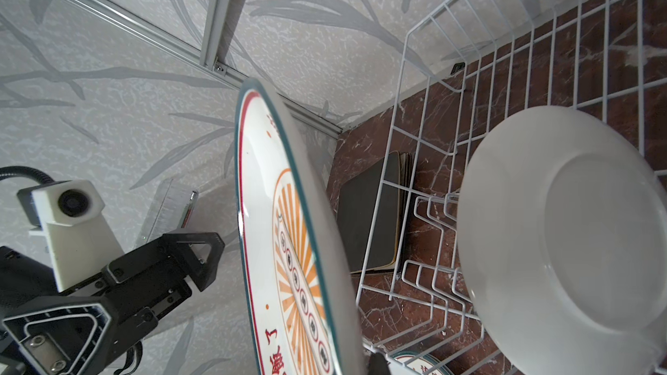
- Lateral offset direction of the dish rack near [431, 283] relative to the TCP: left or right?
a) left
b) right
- b
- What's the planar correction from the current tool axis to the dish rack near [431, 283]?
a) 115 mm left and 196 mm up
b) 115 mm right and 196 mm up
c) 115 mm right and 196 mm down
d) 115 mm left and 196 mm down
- c
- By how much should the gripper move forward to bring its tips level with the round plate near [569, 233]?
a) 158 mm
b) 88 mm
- b
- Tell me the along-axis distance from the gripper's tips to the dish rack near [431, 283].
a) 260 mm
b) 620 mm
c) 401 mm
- a
